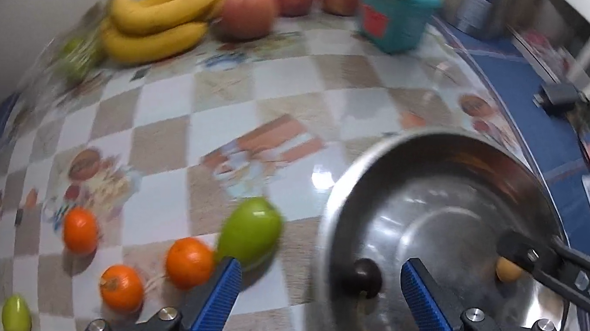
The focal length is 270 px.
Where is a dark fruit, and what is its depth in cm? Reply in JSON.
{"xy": [364, 276], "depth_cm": 16.3}
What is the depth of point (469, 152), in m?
0.21
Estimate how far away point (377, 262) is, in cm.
18.9
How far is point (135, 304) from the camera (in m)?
0.14
